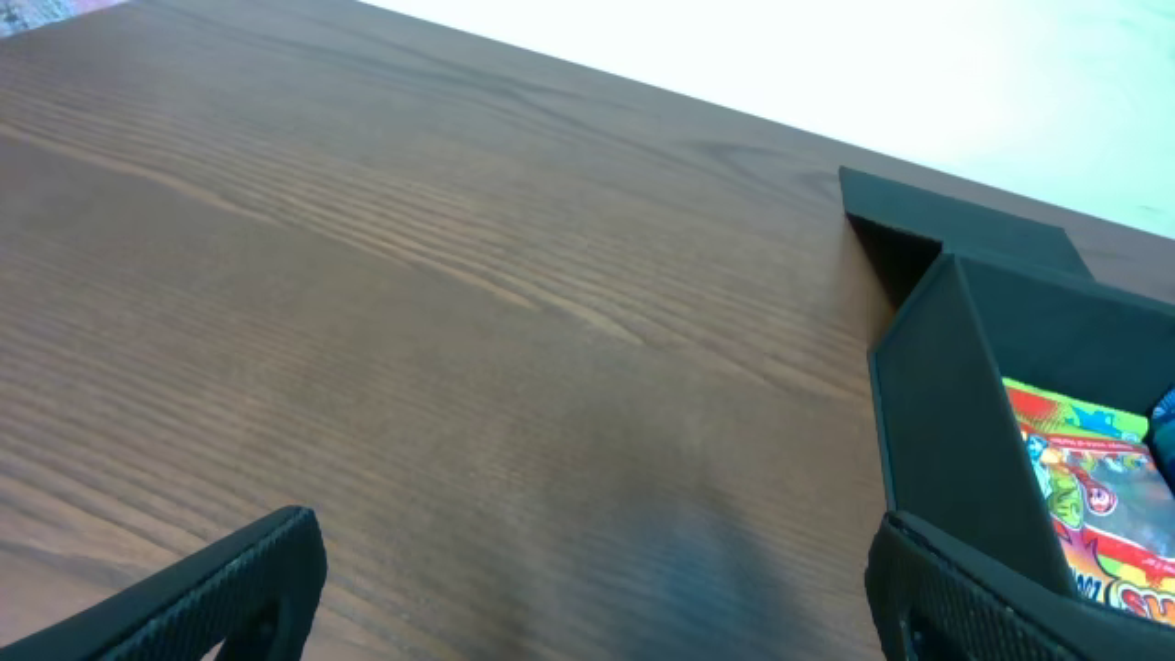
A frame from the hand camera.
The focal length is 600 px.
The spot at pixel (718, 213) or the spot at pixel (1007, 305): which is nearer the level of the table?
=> spot at pixel (718, 213)
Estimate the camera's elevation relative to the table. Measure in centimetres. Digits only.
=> 22.8
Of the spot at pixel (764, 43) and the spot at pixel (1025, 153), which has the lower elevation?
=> spot at pixel (1025, 153)
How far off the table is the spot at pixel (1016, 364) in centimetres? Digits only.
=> 2.5
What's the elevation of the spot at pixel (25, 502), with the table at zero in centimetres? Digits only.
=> 0.0
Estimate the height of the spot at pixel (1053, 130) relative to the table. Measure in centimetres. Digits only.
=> 5.5
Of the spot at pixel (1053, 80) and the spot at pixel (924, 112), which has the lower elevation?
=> spot at pixel (924, 112)
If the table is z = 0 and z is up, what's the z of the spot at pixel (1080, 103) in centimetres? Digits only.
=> 8.1
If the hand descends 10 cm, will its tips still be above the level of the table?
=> Yes
